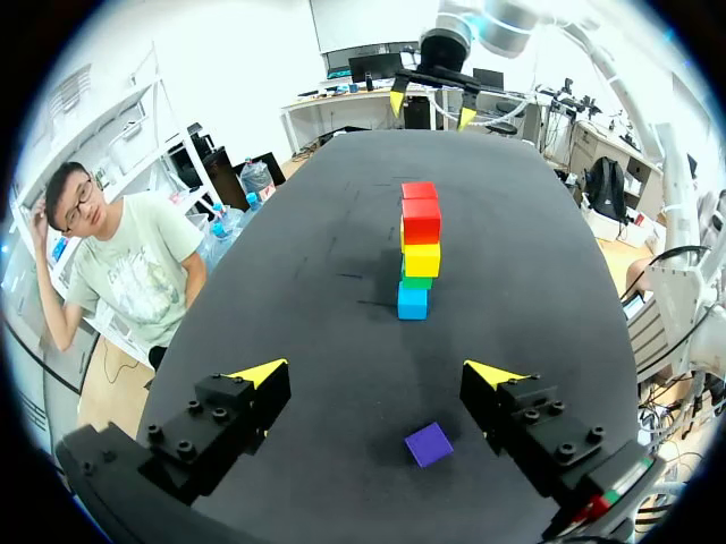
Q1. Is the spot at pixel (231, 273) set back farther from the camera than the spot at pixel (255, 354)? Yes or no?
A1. yes

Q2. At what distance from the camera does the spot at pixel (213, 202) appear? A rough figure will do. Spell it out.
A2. fifty-one inches

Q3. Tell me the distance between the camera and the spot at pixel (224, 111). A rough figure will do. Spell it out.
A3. sixty-two inches

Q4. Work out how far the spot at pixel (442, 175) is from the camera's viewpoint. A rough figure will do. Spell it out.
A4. eighteen inches

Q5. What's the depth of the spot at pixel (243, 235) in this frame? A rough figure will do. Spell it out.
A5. sixteen inches

